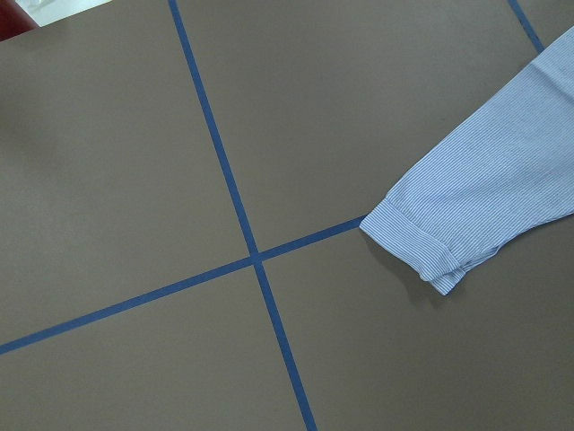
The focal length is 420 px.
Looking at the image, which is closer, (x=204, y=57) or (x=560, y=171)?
(x=560, y=171)

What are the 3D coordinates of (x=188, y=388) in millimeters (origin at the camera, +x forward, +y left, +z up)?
(435, 103, -177)

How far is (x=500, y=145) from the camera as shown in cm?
47.2

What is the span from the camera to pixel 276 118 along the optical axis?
50.0 cm

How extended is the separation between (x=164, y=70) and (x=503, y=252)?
0.453 m

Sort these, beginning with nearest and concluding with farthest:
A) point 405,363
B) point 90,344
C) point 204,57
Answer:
point 405,363, point 90,344, point 204,57

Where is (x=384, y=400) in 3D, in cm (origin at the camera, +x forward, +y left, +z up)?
(41.7, -9.7, -18.3)

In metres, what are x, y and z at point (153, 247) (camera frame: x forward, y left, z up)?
(0.473, 0.152, -0.033)

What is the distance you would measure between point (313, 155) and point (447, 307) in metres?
0.220

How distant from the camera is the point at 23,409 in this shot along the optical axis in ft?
1.453

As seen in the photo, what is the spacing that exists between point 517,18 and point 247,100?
1.132 feet

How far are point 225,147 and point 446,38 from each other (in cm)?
30.0

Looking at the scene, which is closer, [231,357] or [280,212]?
[231,357]

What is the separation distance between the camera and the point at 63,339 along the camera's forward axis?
457mm

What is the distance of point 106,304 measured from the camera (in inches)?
18.20

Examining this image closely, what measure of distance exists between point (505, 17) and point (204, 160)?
0.407 m

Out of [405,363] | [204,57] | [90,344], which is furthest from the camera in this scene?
[204,57]

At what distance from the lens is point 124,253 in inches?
18.67

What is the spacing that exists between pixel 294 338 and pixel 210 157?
8.97 inches

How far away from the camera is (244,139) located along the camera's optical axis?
0.497 meters

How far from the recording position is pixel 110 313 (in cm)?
45.9

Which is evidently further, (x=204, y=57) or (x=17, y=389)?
(x=204, y=57)

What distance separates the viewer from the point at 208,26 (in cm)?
53.9
